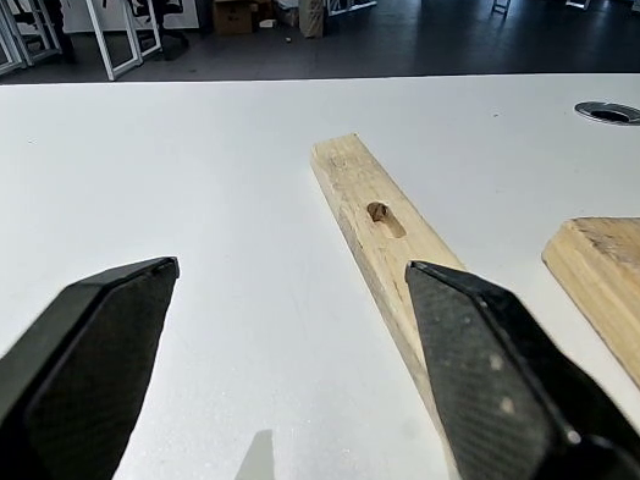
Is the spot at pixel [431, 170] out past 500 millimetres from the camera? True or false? False.
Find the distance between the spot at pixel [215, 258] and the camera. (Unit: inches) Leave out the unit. 7.7
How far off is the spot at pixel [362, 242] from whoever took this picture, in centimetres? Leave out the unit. 17.8
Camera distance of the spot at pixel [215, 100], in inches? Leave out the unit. 15.6
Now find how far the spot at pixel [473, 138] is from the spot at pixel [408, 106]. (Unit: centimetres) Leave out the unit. 8.6
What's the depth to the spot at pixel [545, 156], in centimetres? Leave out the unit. 28.6
